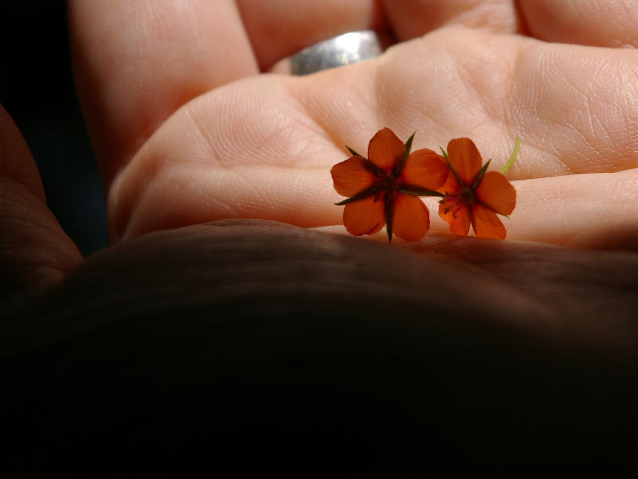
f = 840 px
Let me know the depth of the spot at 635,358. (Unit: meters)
0.081 m
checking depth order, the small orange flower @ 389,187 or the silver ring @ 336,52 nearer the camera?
the small orange flower
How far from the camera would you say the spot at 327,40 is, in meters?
0.167 m
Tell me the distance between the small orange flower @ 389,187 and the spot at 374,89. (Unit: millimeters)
36 mm
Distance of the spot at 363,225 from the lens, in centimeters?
11.0 cm
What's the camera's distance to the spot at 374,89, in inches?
5.6 in
